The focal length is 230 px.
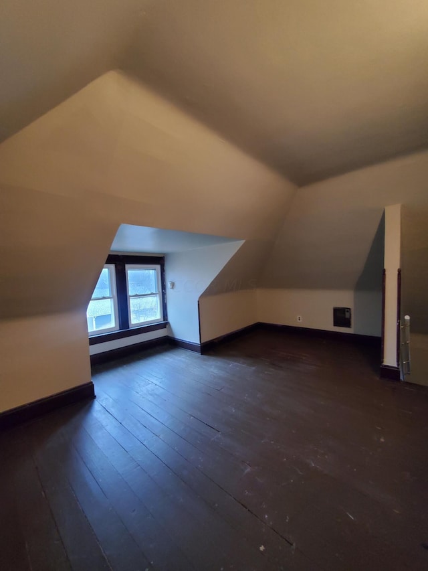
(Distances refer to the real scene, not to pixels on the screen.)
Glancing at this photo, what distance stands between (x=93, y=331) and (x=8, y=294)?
163 centimetres

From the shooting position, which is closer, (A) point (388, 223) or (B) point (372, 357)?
(A) point (388, 223)

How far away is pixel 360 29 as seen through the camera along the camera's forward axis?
3.33 ft

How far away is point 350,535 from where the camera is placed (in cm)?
112

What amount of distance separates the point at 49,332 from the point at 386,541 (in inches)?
109

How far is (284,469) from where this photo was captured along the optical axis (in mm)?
1510

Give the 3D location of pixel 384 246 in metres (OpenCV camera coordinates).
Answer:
(1.93, -0.45, 2.62)

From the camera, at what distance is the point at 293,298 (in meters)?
4.54

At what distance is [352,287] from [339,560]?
3492 mm

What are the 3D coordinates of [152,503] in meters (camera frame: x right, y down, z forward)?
(-0.35, 1.23, 1.31)

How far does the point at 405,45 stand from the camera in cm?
110

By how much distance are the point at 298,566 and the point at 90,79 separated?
2.35 meters

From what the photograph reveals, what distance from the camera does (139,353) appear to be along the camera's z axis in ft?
12.3

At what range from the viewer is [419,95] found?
1413 mm

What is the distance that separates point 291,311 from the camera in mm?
4570

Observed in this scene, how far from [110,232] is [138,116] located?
2.93ft

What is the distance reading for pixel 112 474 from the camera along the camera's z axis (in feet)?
4.92

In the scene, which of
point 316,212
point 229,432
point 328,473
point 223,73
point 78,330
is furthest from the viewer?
point 316,212

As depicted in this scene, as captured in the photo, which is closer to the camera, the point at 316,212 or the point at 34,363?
the point at 34,363

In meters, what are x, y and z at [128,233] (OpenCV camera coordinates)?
(-0.87, -0.53, 2.34)

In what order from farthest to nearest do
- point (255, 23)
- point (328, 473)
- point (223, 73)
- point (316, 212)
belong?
point (316, 212), point (328, 473), point (223, 73), point (255, 23)

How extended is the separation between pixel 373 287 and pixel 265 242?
72.8 inches

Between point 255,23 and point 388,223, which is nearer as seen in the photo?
point 255,23
